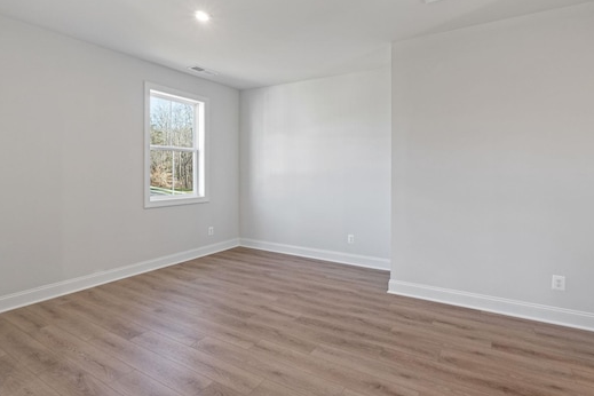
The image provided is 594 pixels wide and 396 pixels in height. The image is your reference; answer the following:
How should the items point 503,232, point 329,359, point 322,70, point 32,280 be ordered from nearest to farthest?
point 329,359 < point 503,232 < point 32,280 < point 322,70

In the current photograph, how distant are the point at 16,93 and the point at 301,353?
3.40 meters

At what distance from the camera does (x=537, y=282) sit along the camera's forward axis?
2.58m

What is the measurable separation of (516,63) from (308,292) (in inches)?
115

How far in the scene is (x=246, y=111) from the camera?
17.8 feet

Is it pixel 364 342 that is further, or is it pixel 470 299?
pixel 470 299

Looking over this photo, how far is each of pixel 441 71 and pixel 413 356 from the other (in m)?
2.48

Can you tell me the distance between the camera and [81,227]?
11.9 ft

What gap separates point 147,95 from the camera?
4107 mm

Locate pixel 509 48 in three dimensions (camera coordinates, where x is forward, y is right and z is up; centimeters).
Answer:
(258, 186, 131)

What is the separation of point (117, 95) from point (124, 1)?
145cm

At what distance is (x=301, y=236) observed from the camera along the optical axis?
4910 mm

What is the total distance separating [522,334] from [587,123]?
1.75 metres

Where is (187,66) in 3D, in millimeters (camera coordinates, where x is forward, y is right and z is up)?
(4261, -1423, 1728)

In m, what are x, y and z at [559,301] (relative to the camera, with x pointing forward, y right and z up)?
(2.50, 2.17, -0.85)

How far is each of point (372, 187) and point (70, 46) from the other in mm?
3700

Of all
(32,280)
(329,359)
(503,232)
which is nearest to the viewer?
(329,359)

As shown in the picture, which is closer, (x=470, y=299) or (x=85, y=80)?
(x=470, y=299)

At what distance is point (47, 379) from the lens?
6.88ft

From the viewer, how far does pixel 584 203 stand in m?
2.37

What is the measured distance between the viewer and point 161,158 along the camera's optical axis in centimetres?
454

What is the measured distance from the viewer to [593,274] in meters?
2.37

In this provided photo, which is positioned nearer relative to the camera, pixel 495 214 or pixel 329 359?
pixel 329 359
